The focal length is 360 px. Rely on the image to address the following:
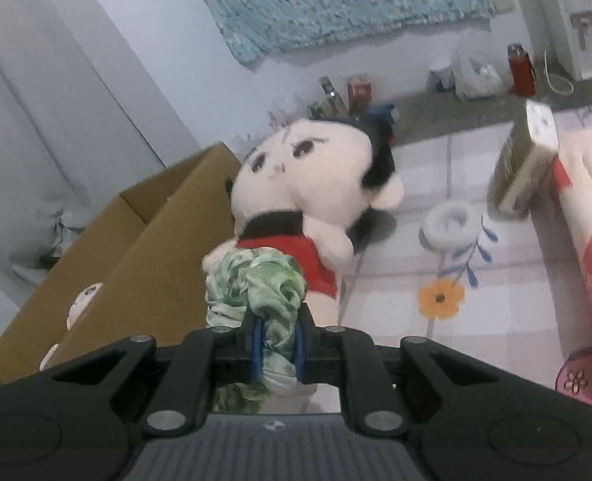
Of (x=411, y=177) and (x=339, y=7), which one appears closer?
(x=411, y=177)

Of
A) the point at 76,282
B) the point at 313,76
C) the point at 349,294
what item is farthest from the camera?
the point at 313,76

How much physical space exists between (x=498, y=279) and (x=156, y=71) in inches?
65.65

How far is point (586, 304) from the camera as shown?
17.8 centimetres

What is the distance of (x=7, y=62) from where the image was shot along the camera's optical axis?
117.6cm

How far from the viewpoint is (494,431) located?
52 millimetres

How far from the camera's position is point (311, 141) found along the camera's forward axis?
0.298m

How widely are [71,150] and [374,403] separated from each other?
181.9 cm

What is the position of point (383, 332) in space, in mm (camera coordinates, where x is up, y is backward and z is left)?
(-66, -258, -64)

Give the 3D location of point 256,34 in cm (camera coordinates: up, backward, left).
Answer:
(105.5, -169.1, 18.6)

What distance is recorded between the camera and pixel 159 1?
4.816ft

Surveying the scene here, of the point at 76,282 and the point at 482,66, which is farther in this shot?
the point at 482,66

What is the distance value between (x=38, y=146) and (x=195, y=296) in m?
1.569

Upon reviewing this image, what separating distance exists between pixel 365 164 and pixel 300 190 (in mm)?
55

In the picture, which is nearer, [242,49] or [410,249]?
[410,249]

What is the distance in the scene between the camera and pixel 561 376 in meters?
0.164

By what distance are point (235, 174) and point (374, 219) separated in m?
0.175

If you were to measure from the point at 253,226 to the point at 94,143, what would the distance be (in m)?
1.636

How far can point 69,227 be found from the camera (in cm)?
154.6

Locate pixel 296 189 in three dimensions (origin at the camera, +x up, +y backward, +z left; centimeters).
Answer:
(3.9, -28.2, -0.1)

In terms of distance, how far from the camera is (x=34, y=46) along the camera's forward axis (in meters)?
1.267

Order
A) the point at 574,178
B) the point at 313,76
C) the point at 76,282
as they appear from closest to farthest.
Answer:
the point at 574,178
the point at 76,282
the point at 313,76

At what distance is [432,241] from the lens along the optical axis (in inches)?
11.09
